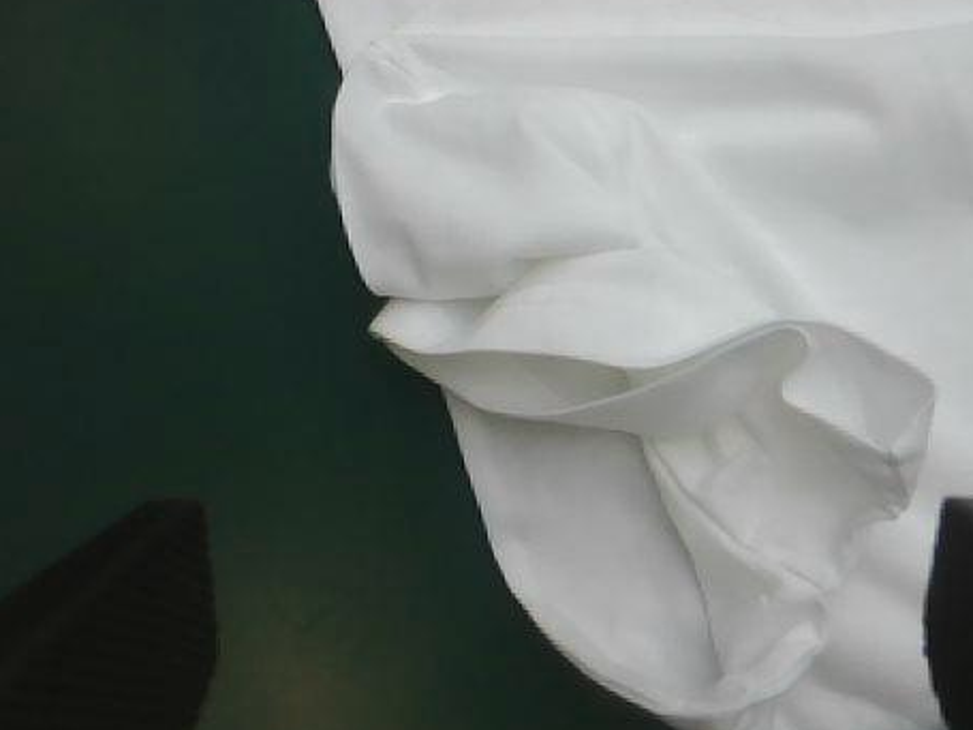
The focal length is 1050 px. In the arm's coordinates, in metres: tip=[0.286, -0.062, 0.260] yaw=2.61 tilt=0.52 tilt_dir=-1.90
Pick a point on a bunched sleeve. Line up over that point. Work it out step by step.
Bunched sleeve: pixel (683, 390)
Going straight down, the gripper lands at: (649, 494)
Offset right in the image ≈ 0.011 m
Offset up in the image ≈ 0.027 m
Image right, in the arm's axes = (cos(yaw), sin(yaw)) = (cos(2.61), sin(2.61)) = (-0.862, 0.507)
Image up, in the arm's axes = (-sin(yaw), cos(yaw)) = (-0.507, -0.862)
Move = offset right × image right + offset up × image up = 0.011 × (-0.862, 0.507) + 0.027 × (-0.507, -0.862) = (-0.023, -0.018) m
Target = tip + move = (0.286, -0.062) + (-0.023, -0.018) = (0.263, -0.080) m
Distance to move = √((-0.023)² + (-0.018)²) = 0.029 m
Lined up before the move (within 0.02 m)? 0.029 ≥ 0.02, so no
